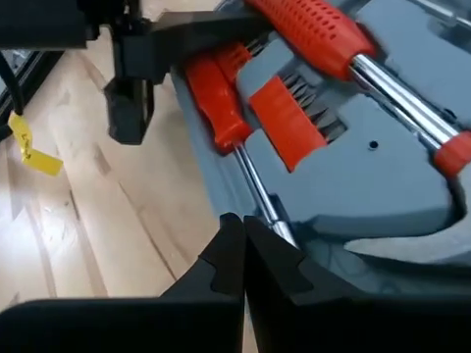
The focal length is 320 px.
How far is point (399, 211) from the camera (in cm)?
10.7
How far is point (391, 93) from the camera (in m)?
0.126
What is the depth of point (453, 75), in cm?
11.5
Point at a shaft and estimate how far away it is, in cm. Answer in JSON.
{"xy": [416, 113], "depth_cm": 11.7}
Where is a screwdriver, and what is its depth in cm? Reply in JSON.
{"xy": [211, 88], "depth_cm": 18.6}
